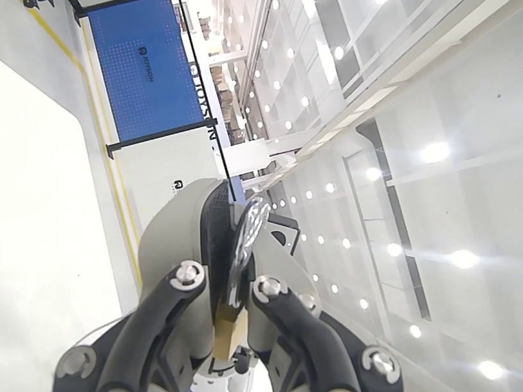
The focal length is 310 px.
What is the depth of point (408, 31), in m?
5.237
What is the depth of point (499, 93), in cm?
422.1
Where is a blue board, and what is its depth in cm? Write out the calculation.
Position in the image: (145, 67)
Edges: (129, 3), (162, 130)
Size in pixels = sqrt((162 - 129)^2 + (130 - 3)^2) = 131 px
Actual size: about 127.4 cm
Depth = focal length * actual size / size in pixels = 310 * 127.4 / 131 = 301.5 cm
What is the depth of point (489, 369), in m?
5.275
